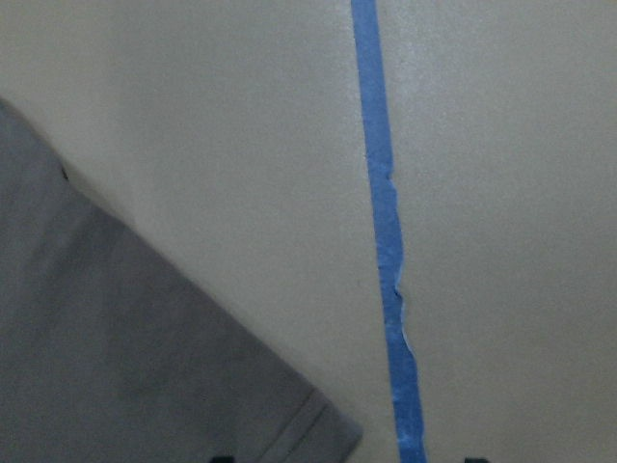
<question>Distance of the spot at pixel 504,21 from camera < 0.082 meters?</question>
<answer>no</answer>
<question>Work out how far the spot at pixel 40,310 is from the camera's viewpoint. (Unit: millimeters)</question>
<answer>181 millimeters</answer>
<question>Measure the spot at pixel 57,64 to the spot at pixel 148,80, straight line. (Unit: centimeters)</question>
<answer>4.6 centimeters</answer>
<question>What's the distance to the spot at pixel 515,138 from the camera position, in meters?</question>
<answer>0.171 meters</answer>
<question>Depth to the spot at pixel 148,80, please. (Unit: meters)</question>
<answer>0.195 meters</answer>
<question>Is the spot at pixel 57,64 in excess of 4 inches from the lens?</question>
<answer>yes</answer>
